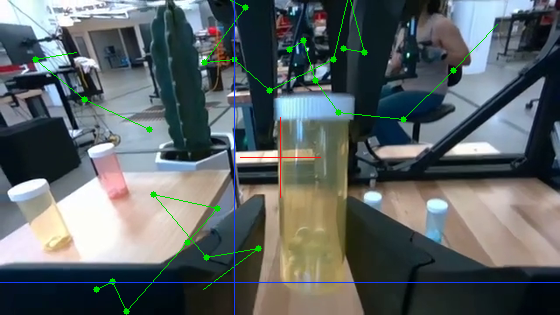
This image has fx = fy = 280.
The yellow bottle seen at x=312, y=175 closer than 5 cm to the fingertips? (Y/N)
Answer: Y.
